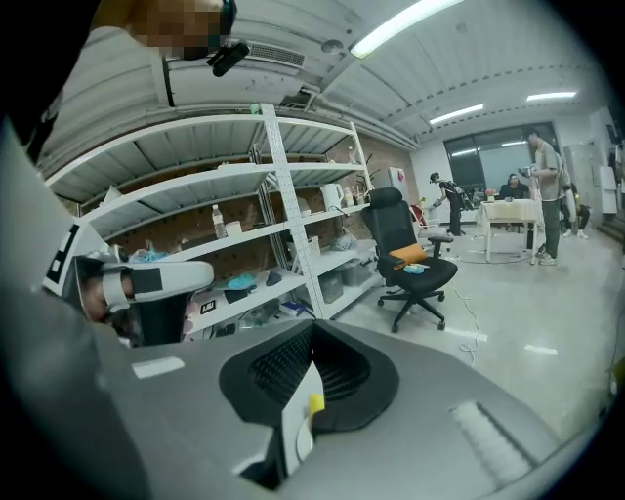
The depth at the spot at pixel (266, 198) is 1.45 metres.
Looking at the spot at pixel (198, 158) and the spot at pixel (353, 220), what sits nearer the lens is the spot at pixel (198, 158).
Along the camera's viewing axis, the spot at pixel (368, 164) is 2.44 metres out.
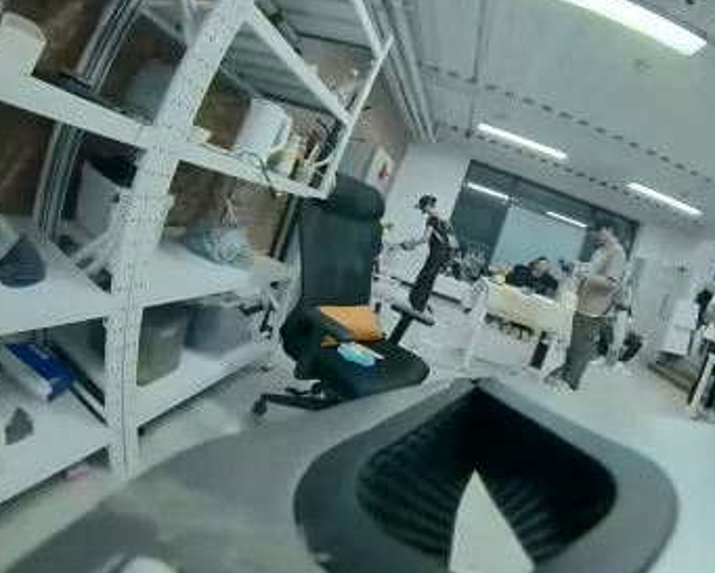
The depth at the spot at pixel (665, 9) is 0.79 metres.
Along the camera's viewing axis, the spot at pixel (290, 152) is 1.35 metres out.
